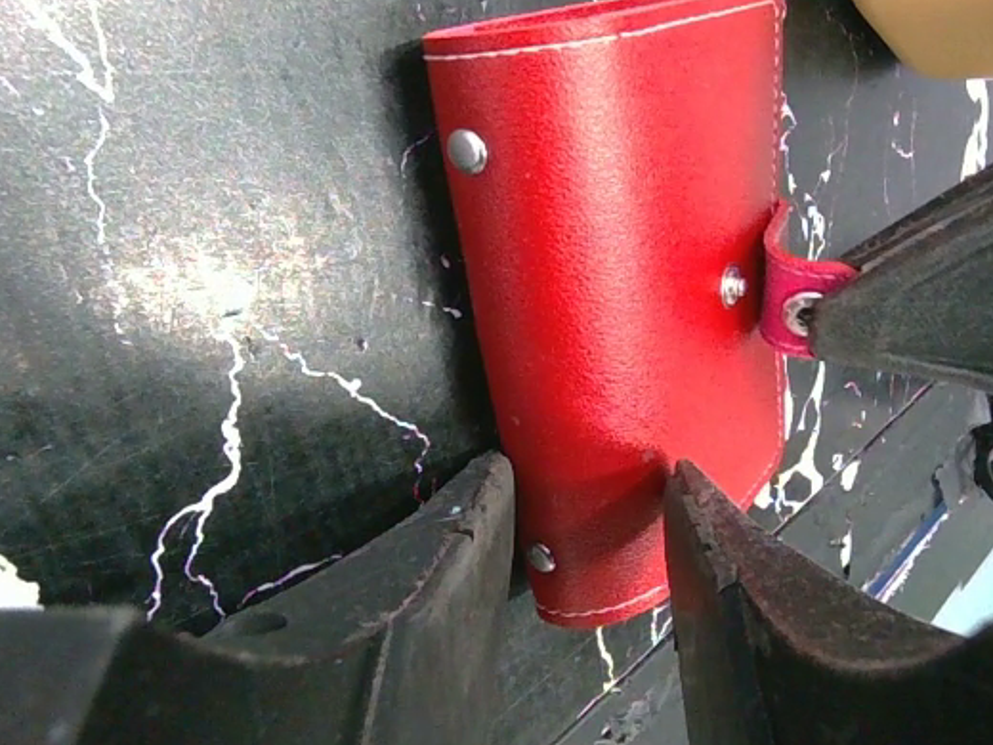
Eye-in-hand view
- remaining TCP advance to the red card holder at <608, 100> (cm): 2.2
